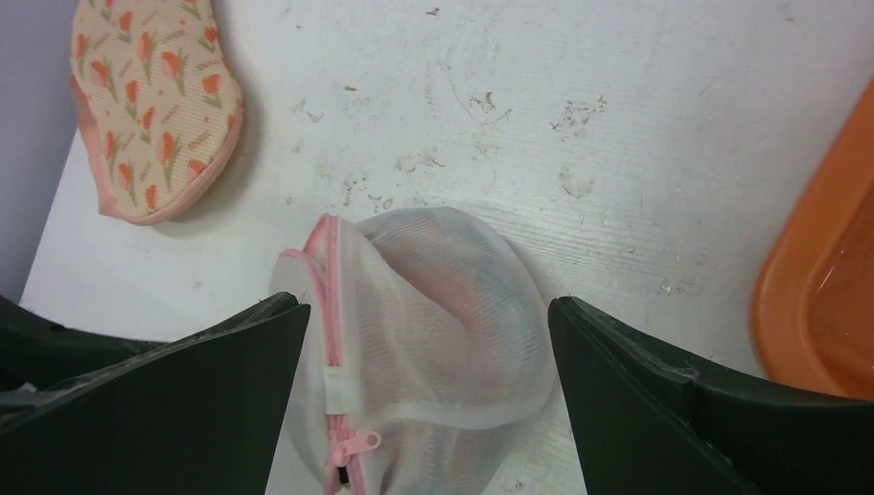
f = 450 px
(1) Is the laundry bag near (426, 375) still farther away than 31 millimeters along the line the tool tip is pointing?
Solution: No
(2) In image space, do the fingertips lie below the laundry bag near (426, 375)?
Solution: No.
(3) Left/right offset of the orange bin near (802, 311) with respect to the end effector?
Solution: 13.0 centimeters to the right, more or less.
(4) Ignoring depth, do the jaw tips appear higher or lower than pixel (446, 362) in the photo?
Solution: In the photo, the jaw tips appear higher than pixel (446, 362).
